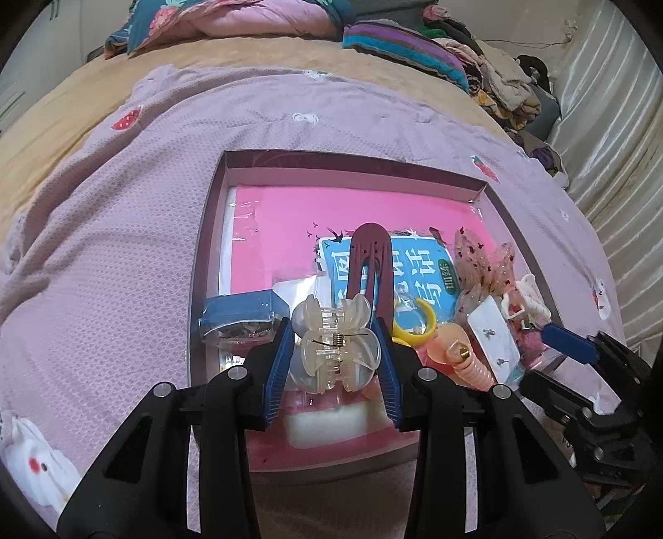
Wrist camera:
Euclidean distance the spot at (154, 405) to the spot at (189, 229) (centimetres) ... 15
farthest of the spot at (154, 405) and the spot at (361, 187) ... spot at (361, 187)
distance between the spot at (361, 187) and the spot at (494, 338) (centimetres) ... 18
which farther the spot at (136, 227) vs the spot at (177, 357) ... spot at (136, 227)
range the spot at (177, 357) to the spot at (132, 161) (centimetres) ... 19
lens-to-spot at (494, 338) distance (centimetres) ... 16
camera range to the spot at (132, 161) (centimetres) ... 17
